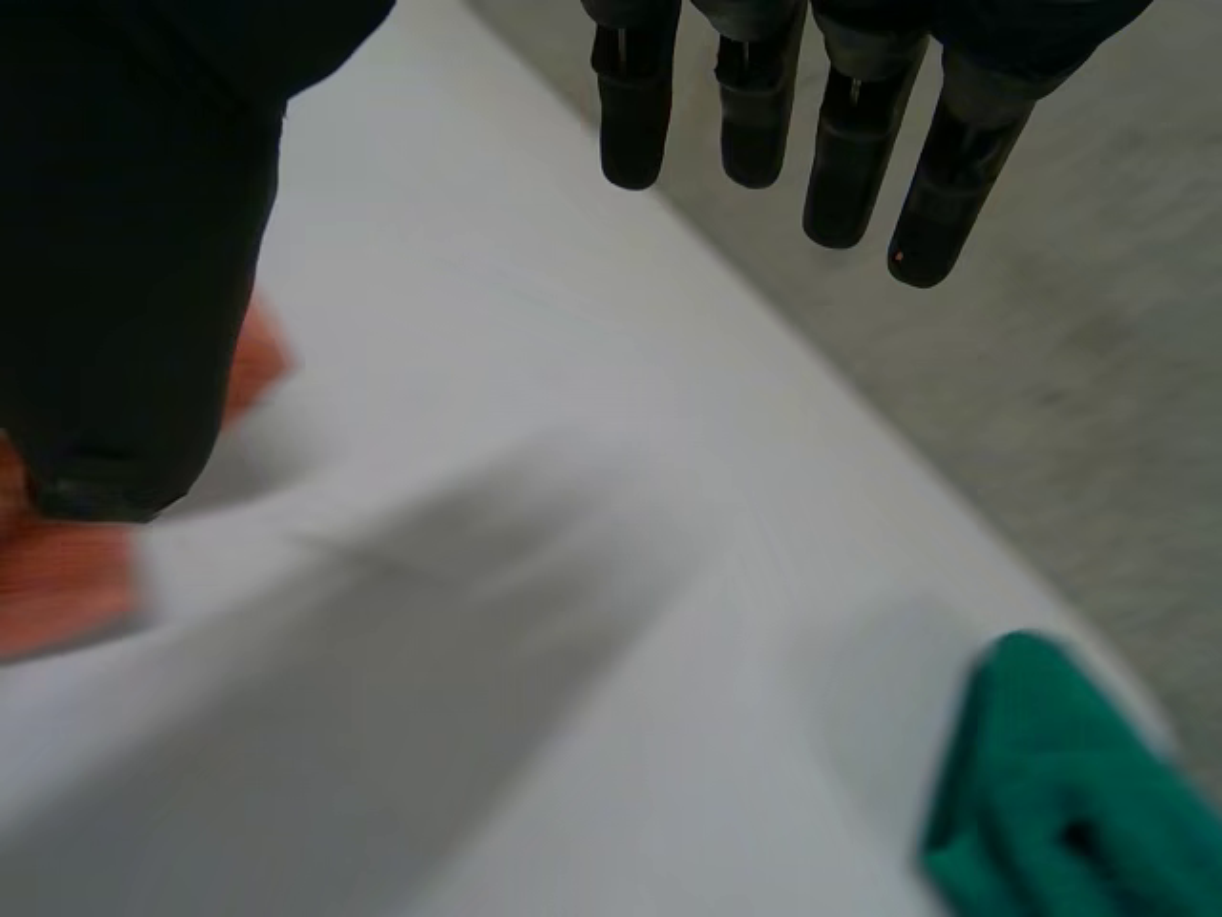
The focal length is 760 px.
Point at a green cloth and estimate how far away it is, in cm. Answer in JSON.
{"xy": [1070, 791], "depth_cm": 24.7}
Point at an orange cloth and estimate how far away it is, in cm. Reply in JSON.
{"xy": [77, 575], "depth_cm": 18.0}
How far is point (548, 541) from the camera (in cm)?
29.8
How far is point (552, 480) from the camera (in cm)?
32.3
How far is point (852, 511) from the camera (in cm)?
48.0
